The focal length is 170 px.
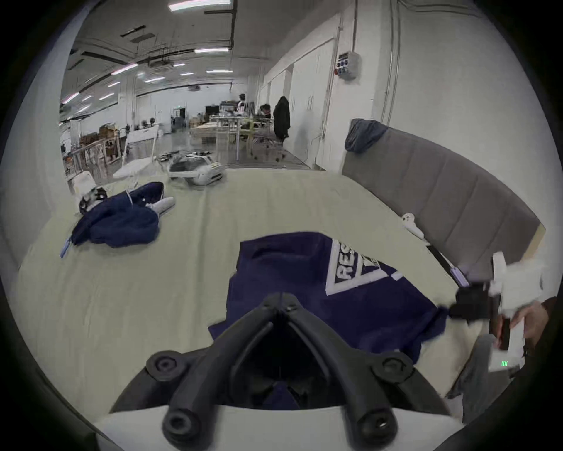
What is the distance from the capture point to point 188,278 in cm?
29.4

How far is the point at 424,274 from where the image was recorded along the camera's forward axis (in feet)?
1.218

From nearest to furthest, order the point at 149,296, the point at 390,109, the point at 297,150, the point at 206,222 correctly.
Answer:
1. the point at 149,296
2. the point at 206,222
3. the point at 390,109
4. the point at 297,150

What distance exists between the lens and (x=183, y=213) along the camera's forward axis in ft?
1.538

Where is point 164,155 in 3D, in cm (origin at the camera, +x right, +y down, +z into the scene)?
(-252.6, -152.1, 281.8)

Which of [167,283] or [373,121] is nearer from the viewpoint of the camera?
[167,283]

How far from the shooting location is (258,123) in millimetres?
3482

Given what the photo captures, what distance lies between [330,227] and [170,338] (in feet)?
1.612

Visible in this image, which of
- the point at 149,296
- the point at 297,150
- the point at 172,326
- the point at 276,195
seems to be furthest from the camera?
the point at 297,150

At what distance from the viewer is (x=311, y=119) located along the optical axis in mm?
2544

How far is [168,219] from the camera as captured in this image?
43.1 centimetres

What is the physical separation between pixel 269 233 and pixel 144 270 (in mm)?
326

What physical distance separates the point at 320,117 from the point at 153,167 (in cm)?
241.6

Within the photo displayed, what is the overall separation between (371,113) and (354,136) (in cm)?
104.4

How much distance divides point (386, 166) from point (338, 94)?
6.089ft

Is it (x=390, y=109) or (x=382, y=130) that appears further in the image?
(x=390, y=109)

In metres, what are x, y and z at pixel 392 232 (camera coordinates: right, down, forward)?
(0.408, 0.025, 0.530)

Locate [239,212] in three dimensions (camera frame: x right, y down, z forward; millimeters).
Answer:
(-133, -44, 512)

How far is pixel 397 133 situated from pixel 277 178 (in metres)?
0.651

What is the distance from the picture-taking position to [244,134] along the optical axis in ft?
10.922

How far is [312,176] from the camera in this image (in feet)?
2.981

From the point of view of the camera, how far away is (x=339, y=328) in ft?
0.707

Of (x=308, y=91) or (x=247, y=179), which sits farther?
(x=308, y=91)
